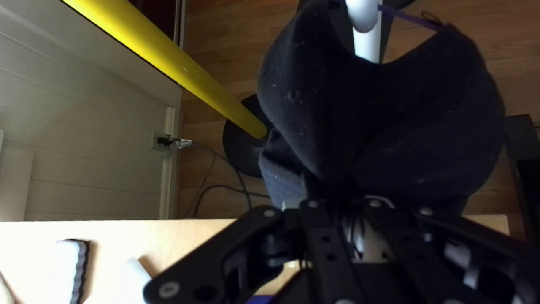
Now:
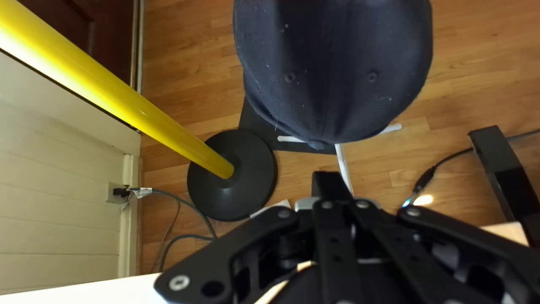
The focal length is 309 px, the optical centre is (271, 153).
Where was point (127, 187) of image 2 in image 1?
[169, 137]
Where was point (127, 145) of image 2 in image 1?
[170, 98]
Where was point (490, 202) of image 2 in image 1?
[507, 187]
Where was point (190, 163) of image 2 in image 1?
[226, 120]
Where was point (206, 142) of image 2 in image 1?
[243, 102]
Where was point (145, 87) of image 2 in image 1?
[187, 42]
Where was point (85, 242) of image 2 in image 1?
[134, 182]
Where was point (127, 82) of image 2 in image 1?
[172, 38]
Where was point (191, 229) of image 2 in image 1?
[224, 181]
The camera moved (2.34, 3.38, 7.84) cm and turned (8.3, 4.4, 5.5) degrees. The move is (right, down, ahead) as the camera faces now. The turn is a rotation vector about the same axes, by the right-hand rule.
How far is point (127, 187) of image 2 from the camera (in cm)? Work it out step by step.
In image 1: (169, 137)
Lens distortion: small
Without the rotation = (169, 137) rotated by (-8.3, -4.4, -5.5) degrees = (142, 193)
Disparity in x = 142 - 127 = 15 px
Pixels from centre = 142 - 271 = -129 px
Depth = (focal length · move right - pixels from centre · move ahead) / disparity = (309 · 2.34 - (-129) · 7.84) / 15 = (723.06 - (-1011.36)) / 15 = 1734.42 / 15 = 115.6 cm
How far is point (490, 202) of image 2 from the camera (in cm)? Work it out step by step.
In image 1: (507, 187)
Lens distortion: small
Without the rotation = (507, 187) rotated by (-8.3, -4.4, -5.5) degrees = (480, 209)
Disparity in x = 480 - 490 = -10 px
Pixels from centre = 480 - 271 = 209 px
Depth = (focal length · move right - pixels from centre · move ahead) / disparity = (309 · 2.34 - 209 · 7.84) / (-10) = (723.06 - 1638.56) / (-10) = -915.5 / (-10) = 91.5 cm
